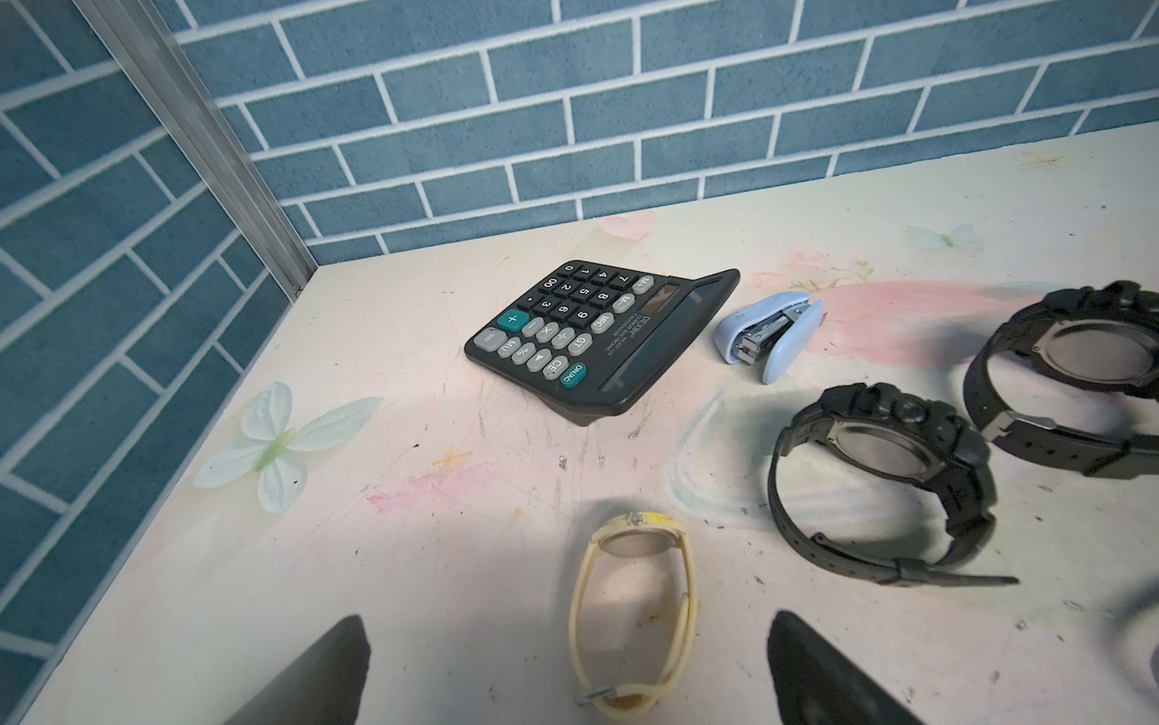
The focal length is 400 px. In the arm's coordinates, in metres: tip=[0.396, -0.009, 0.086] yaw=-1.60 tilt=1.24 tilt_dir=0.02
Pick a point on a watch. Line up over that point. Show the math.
Watch: pixel (907, 439)
Spot straight below the gripper: (593, 683)
Error right in the picture ~ 0.125 m
Error up in the picture ~ 0.064 m
Picture right, in the arm's axes = (cos(yaw), sin(yaw)) = (cos(-1.60), sin(-1.60)) = (-0.029, -1.000)
Picture up, in the arm's axes = (-sin(yaw), cos(yaw)) = (1.000, -0.029)
Move = error right * picture right + error up * picture up = 0.125 * (-0.029, -1.000) + 0.064 * (1.000, -0.029) = (0.060, -0.127) m
New position = tip + move = (0.396, -0.009) + (0.060, -0.127) = (0.456, -0.136) m
Length of the move = sqrt(0.060**2 + (-0.127)**2) = 0.140 m
Lined up before moving (within 0.02 m)? 0.140 >= 0.02, so no
